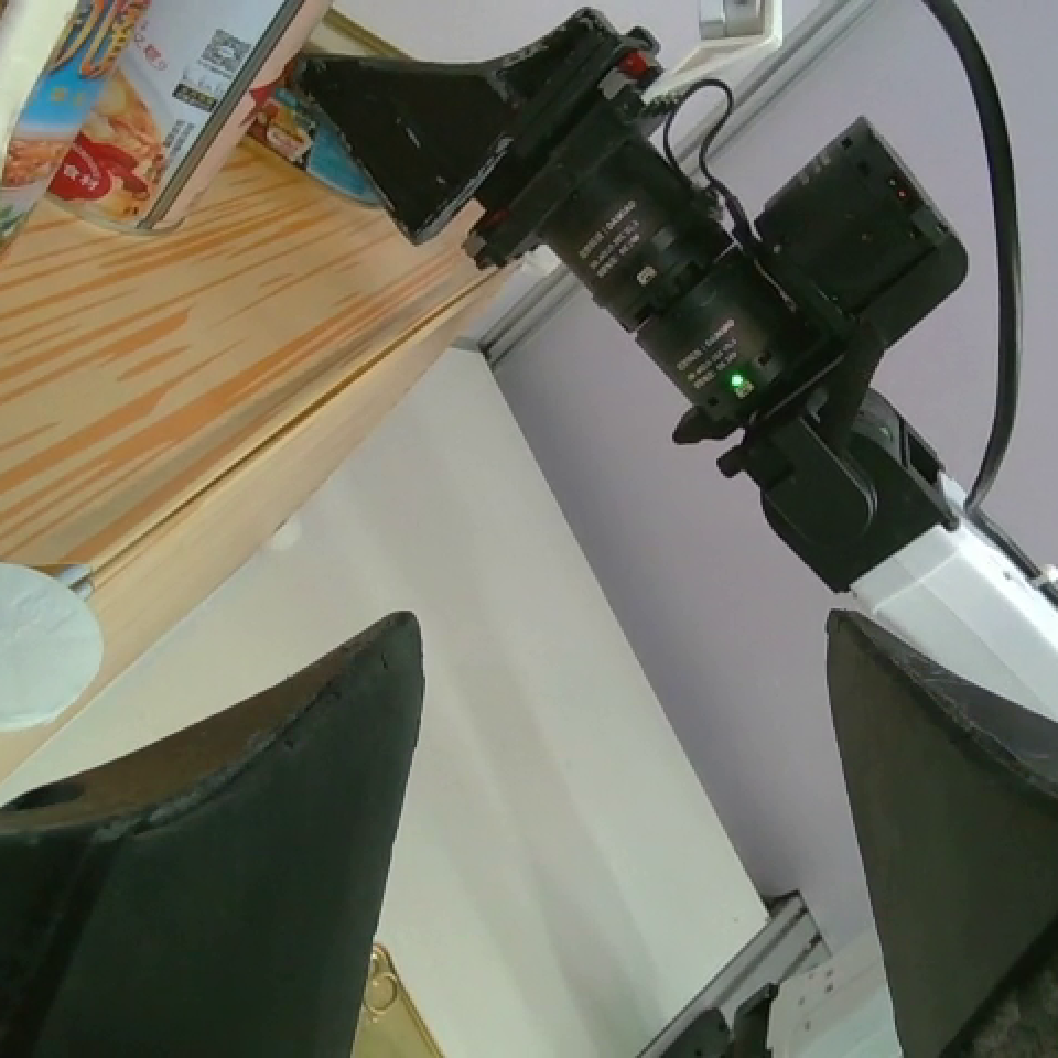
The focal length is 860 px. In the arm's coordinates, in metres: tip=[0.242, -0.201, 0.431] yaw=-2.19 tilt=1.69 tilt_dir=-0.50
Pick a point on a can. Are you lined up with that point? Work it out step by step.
Can: pixel (195, 78)
Where the gripper would land, going straight down: left of the picture
Gap right in the picture ≈ -0.124 m (measured in the arm's xy plane; from this camera angle, the point appears right of the landing spot)
Gap up in the picture ≈ 0.172 m
Picture right, in the arm's axes = (cos(yaw), sin(yaw)) = (cos(-2.19), sin(-2.19)) = (-0.580, -0.814)
Picture up, in the arm's axes = (-sin(yaw), cos(yaw)) = (0.814, -0.580)
Move = gap right × picture right + gap up × picture up = -0.124 × (-0.580, -0.814) + 0.172 × (0.814, -0.580) = (0.212, 0.001) m
Target = tip + move = (0.242, -0.201) + (0.212, 0.001) = (0.454, -0.200) m
Length of the move = √(0.212² + 0.001²) = 0.212 m
Lined up (within 0.02 m)? 0.212 ≥ 0.02, so no
